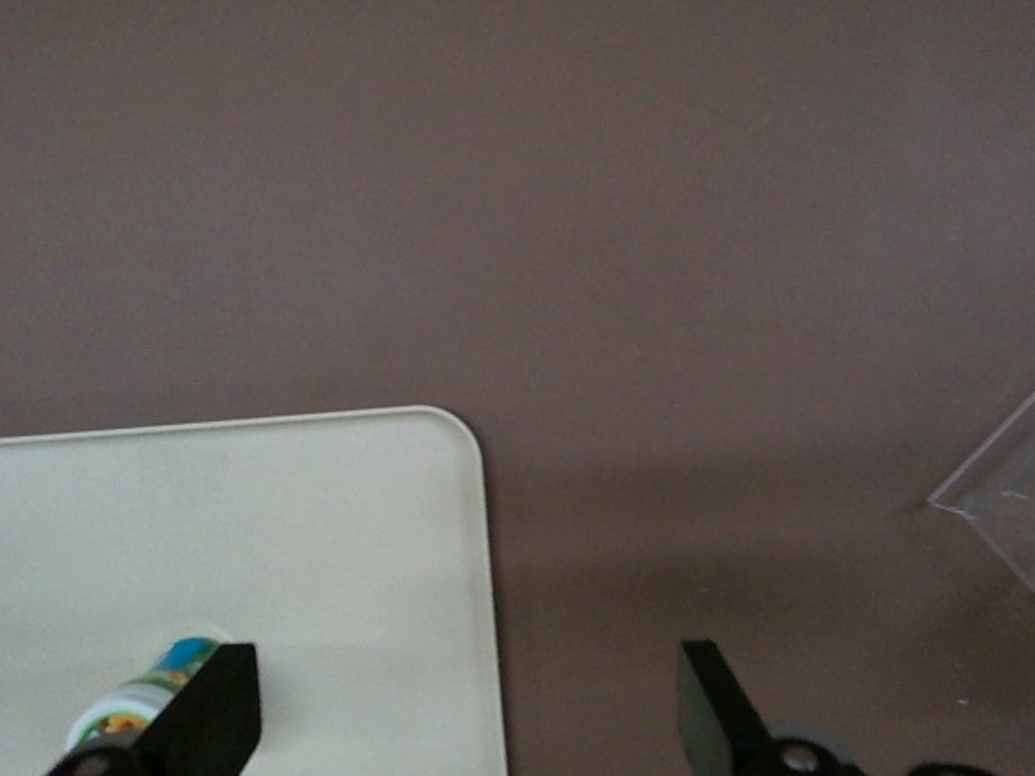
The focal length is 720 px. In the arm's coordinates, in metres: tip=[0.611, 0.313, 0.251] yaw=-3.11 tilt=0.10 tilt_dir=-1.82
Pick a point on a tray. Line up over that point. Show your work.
Tray: at (286, 548)
Spot straight below the gripper: (491, 476)
Offset right in the image ≈ -0.118 m
Offset up in the image ≈ -0.038 m
Image right, in the arm's axes = (cos(yaw), sin(yaw)) = (cos(-3.11), sin(-3.11)) = (-1.000, -0.032)
Image up, in the arm's axes = (-sin(yaw), cos(yaw)) = (0.032, -1.000)
Move = offset right × image right + offset up × image up = -0.118 × (-1.000, -0.032) + (-0.038) × (0.032, -1.000) = (0.117, 0.042) m
New position = tip + move = (0.611, 0.313) + (0.117, 0.042) = (0.728, 0.355) m
Length of the move = √(0.117² + 0.042²) = 0.124 m
Lined up already (within 0.02 m)? 0.124 ≥ 0.02, so no
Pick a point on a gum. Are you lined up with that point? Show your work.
Gum: at (147, 687)
Spot straight below the gripper: (491, 476)
Offset right in the image ≈ -0.165 m
Offset up in the image ≈ -0.087 m
Image right, in the arm's axes = (cos(yaw), sin(yaw)) = (cos(-3.11), sin(-3.11)) = (-1.000, -0.032)
Image up, in the arm's axes = (-sin(yaw), cos(yaw)) = (0.032, -1.000)
Move = offset right × image right + offset up × image up = -0.165 × (-1.000, -0.032) + (-0.087) × (0.032, -1.000) = (0.162, 0.092) m
New position = tip + move = (0.611, 0.313) + (0.162, 0.092) = (0.773, 0.405) m
Length of the move = √(0.162² + 0.092²) = 0.186 m
Lined up (within 0.02 m)? 0.186 ≥ 0.02, so no
